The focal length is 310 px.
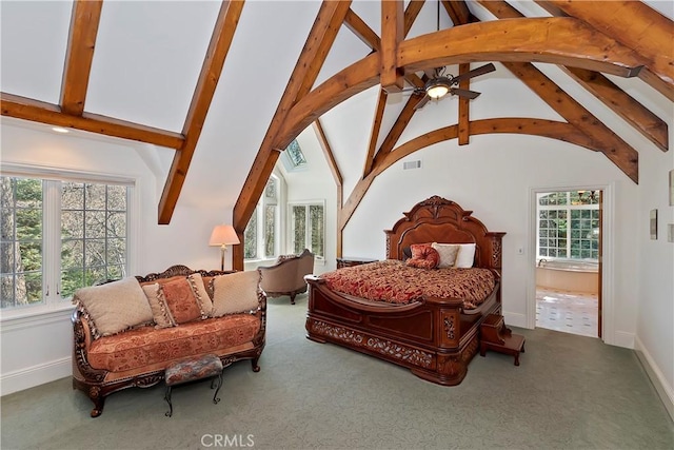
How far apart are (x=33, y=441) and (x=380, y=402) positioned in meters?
2.59

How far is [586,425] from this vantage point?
2.37 meters

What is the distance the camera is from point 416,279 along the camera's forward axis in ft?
12.8

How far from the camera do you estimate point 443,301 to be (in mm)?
3021

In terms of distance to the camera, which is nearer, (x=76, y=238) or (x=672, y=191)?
(x=672, y=191)

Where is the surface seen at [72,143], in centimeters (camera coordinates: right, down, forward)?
(-279, -85, 328)

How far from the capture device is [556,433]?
89.9 inches

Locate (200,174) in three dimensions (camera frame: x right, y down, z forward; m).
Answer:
(-1.78, -0.66, 4.05)

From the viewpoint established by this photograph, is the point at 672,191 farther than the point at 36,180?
No

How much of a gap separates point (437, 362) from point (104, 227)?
3.97m

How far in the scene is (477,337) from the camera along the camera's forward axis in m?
3.57

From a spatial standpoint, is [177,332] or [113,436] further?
[177,332]

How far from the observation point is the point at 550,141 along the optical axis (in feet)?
15.1

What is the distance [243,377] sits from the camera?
310cm

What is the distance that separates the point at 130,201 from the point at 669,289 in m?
5.66

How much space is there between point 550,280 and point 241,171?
23.7ft

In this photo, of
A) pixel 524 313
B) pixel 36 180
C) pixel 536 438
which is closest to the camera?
pixel 536 438

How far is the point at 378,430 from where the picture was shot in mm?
2322

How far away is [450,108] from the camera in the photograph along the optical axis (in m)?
5.61

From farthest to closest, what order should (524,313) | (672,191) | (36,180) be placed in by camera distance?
(524,313) → (36,180) → (672,191)

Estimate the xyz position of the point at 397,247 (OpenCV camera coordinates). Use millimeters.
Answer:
(1177, 430, 6047)

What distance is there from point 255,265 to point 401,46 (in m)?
5.93

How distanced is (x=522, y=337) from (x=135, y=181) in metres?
4.97
